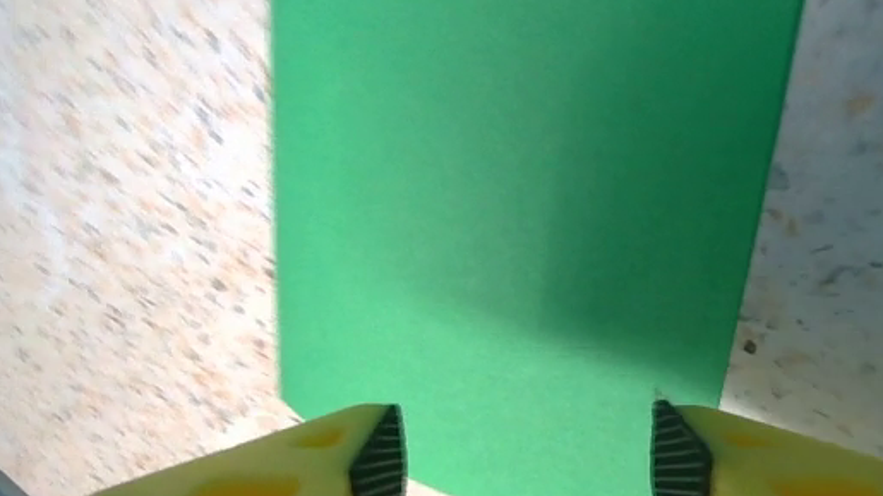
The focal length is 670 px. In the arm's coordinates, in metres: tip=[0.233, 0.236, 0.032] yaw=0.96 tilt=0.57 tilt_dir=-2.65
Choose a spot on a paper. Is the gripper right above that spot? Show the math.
Paper: at (535, 96)
Where the gripper would land: (598, 368)
Offset right in the picture ≈ -0.011 m
Offset up in the picture ≈ 0.045 m
Picture right, in the arm's axes = (cos(yaw), sin(yaw)) = (cos(0.96), sin(0.96)) = (0.574, 0.819)
Picture up, in the arm's axes = (-sin(yaw), cos(yaw)) = (-0.819, 0.574)
Move = offset right × picture right + offset up × picture up = -0.011 × (0.574, 0.819) + 0.045 × (-0.819, 0.574) = (-0.043, 0.017) m
Target = tip + move = (0.233, 0.236) + (-0.043, 0.017) = (0.190, 0.253) m
Length of the move = √((-0.043)² + 0.017²) = 0.046 m
Lined up (within 0.02 m)? 0.046 ≥ 0.02, so no
